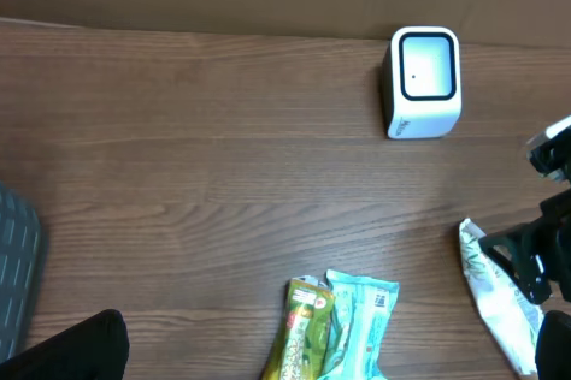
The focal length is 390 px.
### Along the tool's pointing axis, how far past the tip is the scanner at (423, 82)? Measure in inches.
16.8 inches along the approach axis.

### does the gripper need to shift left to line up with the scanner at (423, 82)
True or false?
false

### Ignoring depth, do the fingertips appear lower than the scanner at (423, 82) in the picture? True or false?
True.

